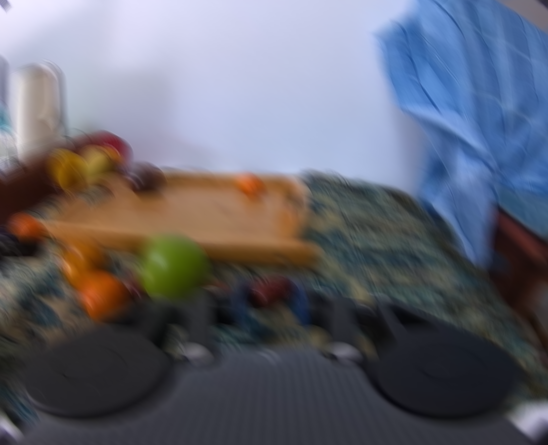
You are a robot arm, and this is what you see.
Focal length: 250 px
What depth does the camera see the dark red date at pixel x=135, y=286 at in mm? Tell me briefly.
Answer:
I'd estimate 188 millimeters.
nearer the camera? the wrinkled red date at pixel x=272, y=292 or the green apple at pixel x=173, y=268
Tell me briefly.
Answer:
The wrinkled red date is closer to the camera.
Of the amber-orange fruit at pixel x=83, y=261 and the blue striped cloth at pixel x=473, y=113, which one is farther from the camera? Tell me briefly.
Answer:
I think the blue striped cloth.
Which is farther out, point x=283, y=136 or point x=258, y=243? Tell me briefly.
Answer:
Looks like point x=283, y=136.
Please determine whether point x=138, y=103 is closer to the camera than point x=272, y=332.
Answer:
Nope.
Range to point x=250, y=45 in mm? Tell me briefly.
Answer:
Around 543 millimeters.
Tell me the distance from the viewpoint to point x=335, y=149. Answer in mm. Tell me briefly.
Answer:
Roughly 633 millimeters.
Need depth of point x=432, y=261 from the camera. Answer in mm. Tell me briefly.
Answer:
About 264 millimeters from the camera.
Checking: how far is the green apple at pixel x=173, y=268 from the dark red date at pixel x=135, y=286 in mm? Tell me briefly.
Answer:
About 49 millimeters apart.
